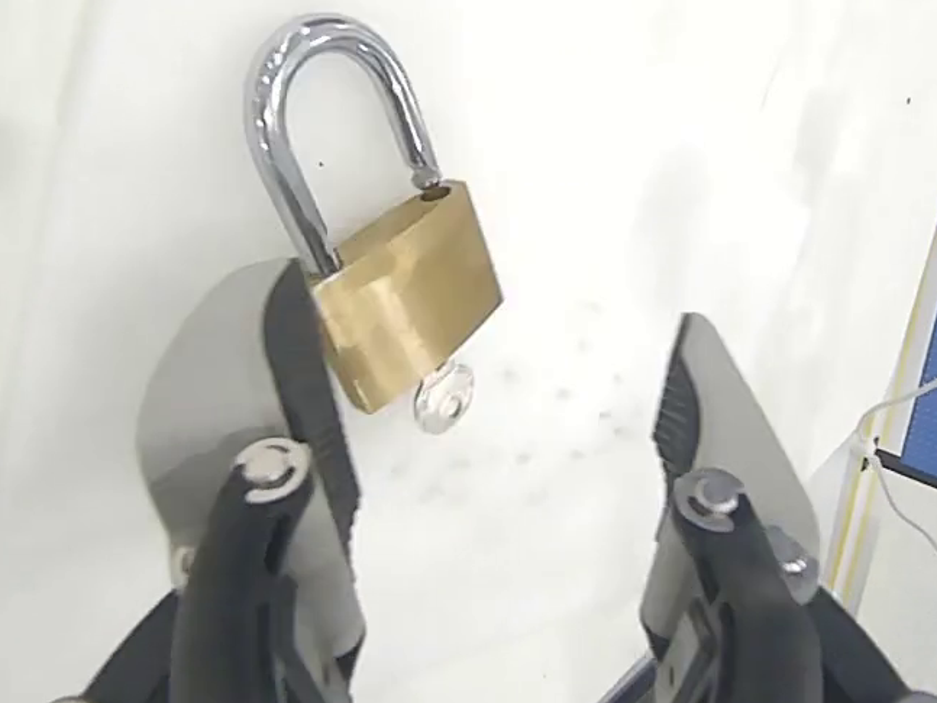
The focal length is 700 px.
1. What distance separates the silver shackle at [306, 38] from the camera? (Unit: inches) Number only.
4.9
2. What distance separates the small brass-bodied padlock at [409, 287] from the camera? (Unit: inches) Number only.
5.5
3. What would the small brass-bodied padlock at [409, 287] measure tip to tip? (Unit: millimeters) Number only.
73
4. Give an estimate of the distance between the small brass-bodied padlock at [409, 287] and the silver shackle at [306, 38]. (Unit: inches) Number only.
2.0
